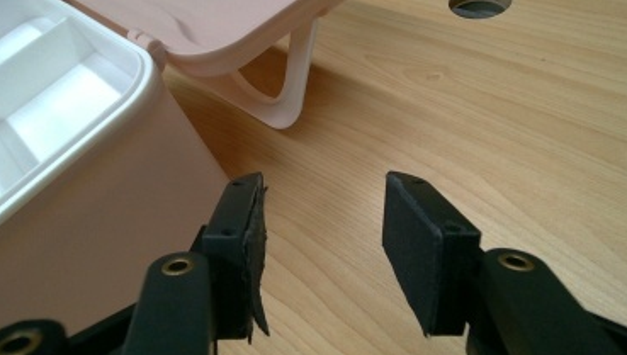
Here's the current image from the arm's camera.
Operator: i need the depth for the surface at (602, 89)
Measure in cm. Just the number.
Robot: 25.2
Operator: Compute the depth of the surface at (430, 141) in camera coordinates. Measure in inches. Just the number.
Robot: 10.2
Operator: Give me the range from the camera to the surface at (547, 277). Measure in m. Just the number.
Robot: 0.066
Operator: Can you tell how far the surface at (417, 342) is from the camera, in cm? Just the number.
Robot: 19.5
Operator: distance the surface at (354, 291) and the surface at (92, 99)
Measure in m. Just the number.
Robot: 0.181
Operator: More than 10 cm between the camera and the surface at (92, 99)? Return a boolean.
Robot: true
